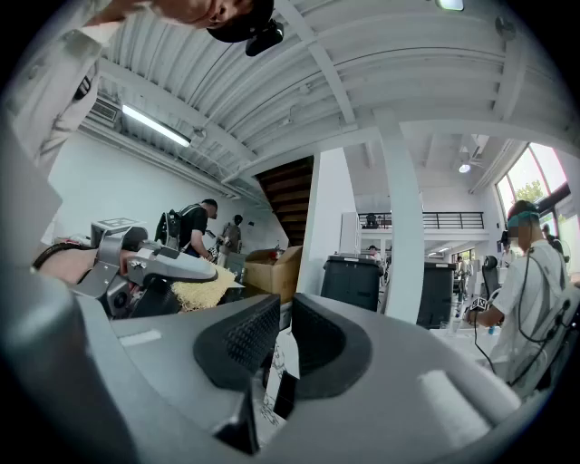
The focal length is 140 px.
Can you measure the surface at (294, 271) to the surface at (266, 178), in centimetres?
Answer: around 208.2 cm
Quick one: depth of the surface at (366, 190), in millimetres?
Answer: around 5716 mm
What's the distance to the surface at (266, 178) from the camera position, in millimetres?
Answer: around 2878 mm
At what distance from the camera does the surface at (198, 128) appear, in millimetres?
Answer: around 1476 mm
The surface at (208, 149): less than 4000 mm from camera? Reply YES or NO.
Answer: YES
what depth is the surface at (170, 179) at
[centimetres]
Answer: around 267.9 cm
